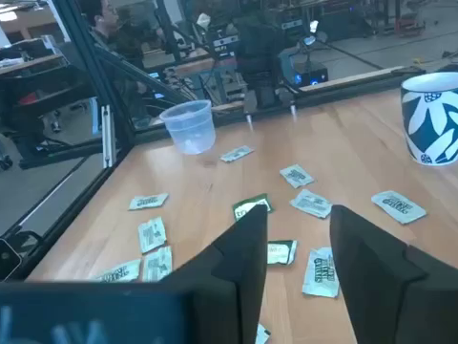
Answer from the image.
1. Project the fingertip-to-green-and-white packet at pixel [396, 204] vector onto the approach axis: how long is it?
Looks like 232 mm.
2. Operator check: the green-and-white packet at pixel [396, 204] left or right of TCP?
That's right.
